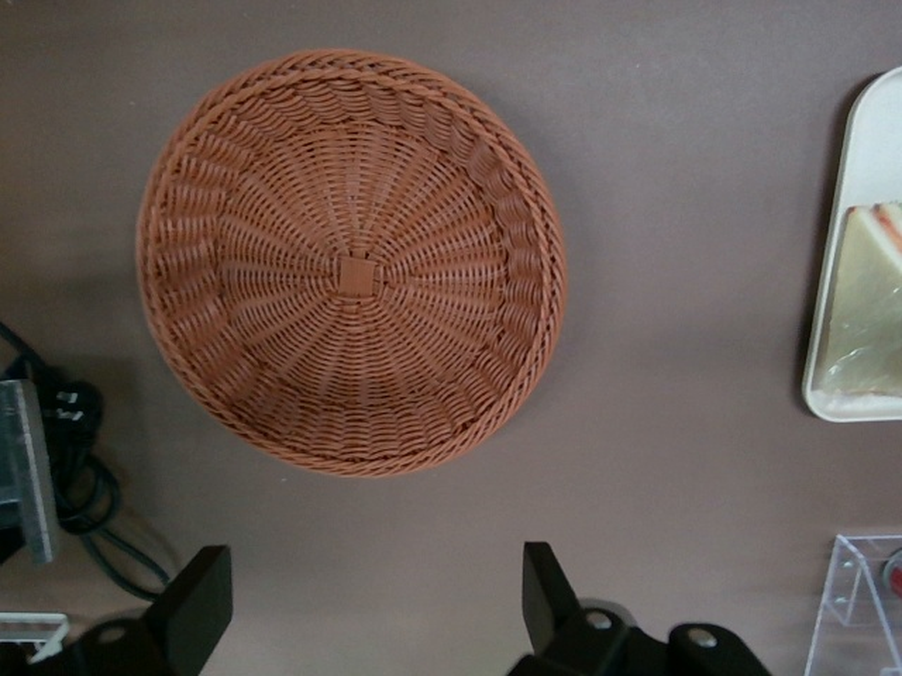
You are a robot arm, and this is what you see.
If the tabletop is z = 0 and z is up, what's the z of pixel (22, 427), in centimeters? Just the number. 7.3
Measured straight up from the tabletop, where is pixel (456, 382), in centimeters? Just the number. 1.8
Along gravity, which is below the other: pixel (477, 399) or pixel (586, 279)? pixel (586, 279)
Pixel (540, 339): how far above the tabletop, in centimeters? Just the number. 5.9
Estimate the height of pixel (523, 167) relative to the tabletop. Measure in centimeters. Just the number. 5.6
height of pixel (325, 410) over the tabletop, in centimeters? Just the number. 1.6
